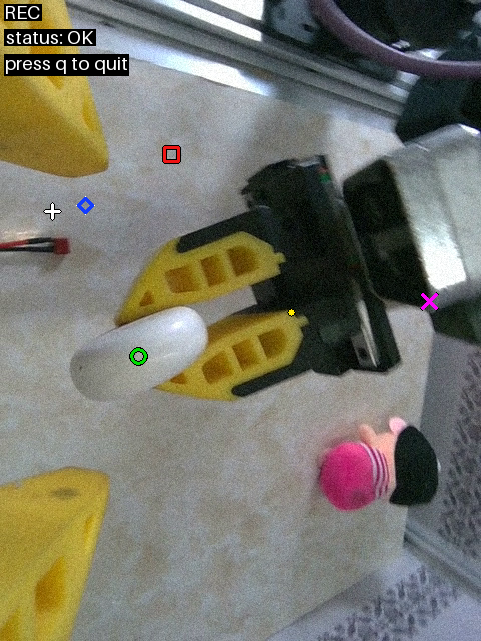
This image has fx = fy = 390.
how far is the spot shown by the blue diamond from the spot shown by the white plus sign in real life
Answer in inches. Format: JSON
{"estimate_in": 1}
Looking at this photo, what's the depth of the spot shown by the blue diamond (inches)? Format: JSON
{"estimate_in": 13}
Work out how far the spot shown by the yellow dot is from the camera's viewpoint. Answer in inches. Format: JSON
{"estimate_in": 6}
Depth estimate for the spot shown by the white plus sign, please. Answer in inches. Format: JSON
{"estimate_in": 12}
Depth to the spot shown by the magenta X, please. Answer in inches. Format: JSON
{"estimate_in": 5}
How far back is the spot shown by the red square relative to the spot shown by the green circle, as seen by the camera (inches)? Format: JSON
{"estimate_in": 9}
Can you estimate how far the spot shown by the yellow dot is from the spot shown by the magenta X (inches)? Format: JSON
{"estimate_in": 2}
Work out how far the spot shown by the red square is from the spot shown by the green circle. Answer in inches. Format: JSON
{"estimate_in": 11}
